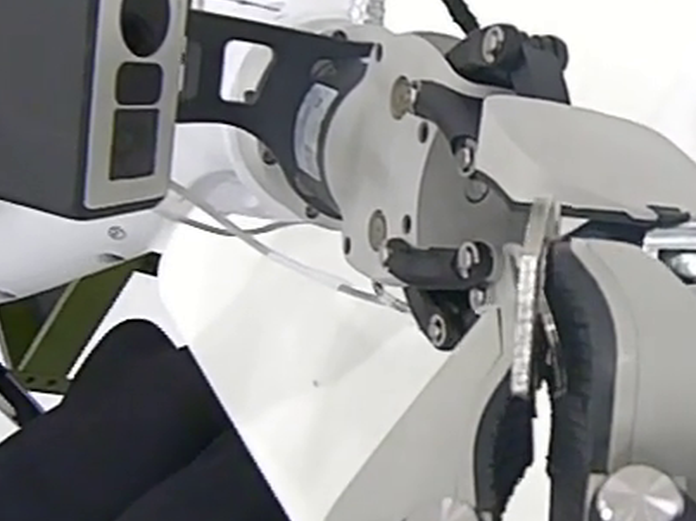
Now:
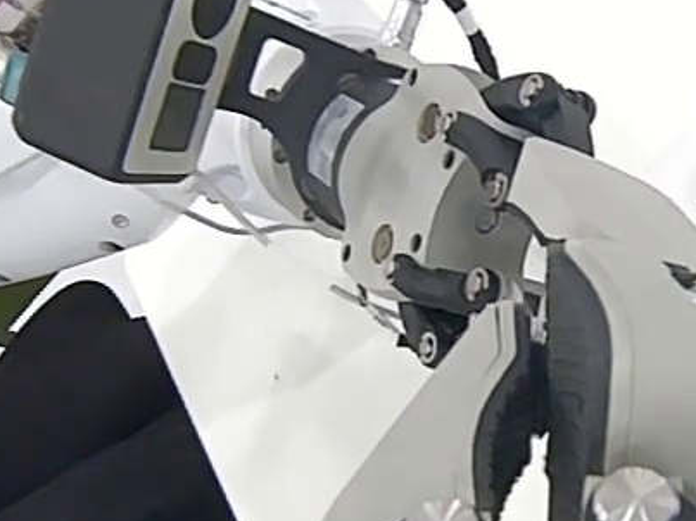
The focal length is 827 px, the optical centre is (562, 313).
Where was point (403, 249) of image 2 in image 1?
[396, 233]
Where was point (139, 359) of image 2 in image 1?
[186, 387]
